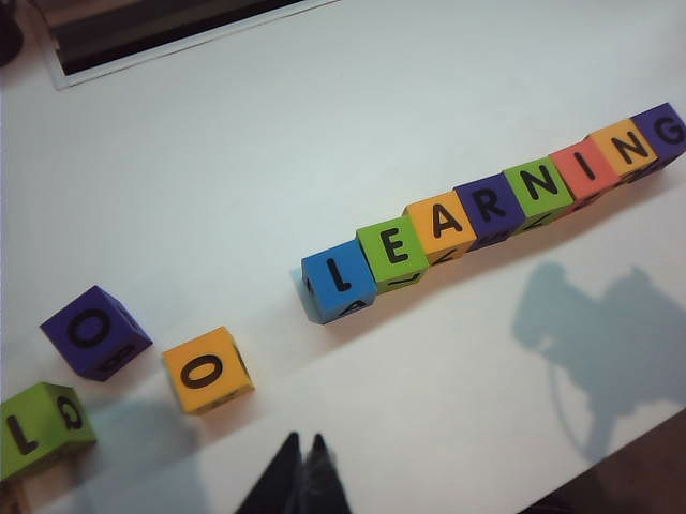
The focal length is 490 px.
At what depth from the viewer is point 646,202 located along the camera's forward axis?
50.7 cm

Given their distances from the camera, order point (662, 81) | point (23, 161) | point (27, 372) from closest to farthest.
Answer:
point (27, 372) → point (23, 161) → point (662, 81)

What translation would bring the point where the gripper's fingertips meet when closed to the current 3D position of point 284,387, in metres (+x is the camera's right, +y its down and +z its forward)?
(-0.049, 0.074, 0.326)

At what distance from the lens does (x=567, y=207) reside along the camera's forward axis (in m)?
0.454

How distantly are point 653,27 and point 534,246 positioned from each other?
342 millimetres

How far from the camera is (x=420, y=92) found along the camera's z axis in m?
0.532

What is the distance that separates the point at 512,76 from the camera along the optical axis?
54.7 cm

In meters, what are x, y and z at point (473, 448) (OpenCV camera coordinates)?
(0.103, 0.162, 0.415)

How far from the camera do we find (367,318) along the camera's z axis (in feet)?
1.462

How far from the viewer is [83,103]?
498 mm

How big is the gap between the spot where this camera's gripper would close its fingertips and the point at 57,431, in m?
0.337

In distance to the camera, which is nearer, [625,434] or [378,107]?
[625,434]

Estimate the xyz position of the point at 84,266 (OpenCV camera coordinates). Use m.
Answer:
(-0.243, 0.007, 0.443)

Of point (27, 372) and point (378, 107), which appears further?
point (378, 107)

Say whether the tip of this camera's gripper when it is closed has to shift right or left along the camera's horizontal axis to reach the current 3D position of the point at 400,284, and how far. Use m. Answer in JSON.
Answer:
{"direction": "right", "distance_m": 0.053}

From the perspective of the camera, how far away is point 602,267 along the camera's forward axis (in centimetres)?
47.9

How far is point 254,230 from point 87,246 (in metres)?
0.151

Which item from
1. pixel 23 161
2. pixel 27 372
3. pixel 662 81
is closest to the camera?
pixel 27 372

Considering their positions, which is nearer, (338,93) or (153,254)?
(153,254)

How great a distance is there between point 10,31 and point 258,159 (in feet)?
0.934

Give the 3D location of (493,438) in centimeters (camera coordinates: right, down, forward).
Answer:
(12.1, 15.5, 41.9)

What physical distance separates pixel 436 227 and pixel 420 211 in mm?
20

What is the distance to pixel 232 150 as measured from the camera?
0.493m

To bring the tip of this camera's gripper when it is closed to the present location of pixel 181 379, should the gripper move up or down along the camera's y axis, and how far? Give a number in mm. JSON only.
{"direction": "down", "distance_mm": 54}

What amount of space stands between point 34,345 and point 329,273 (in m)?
0.260

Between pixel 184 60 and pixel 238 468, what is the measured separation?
412 mm

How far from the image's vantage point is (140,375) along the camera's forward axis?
41.6cm
